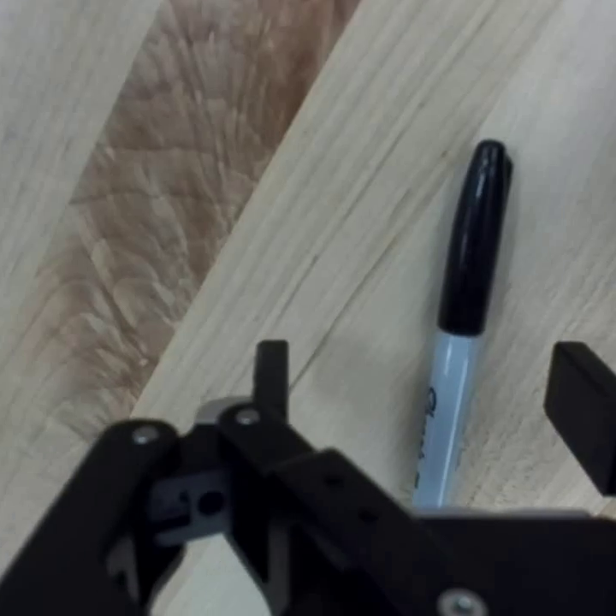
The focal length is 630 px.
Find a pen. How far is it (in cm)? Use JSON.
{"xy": [479, 215], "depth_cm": 16.1}
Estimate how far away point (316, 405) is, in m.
0.19
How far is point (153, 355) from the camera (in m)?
0.19
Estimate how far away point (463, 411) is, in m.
0.18
